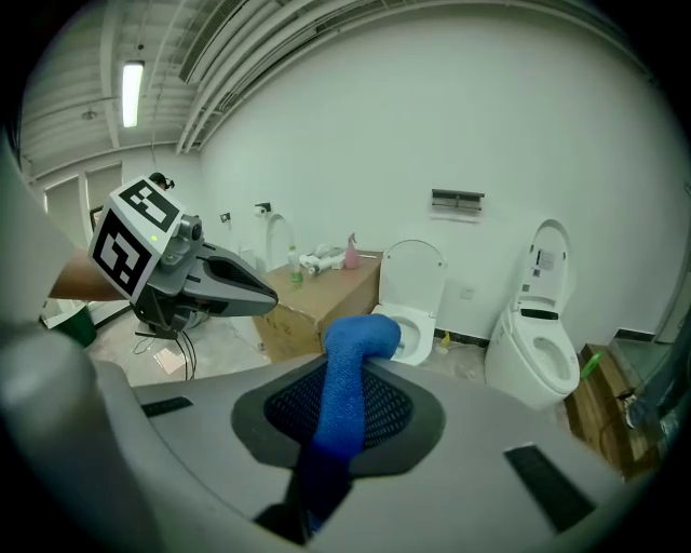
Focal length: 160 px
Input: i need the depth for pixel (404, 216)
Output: ~104.6 cm
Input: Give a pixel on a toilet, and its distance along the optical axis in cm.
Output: (412, 312), 90.8 cm
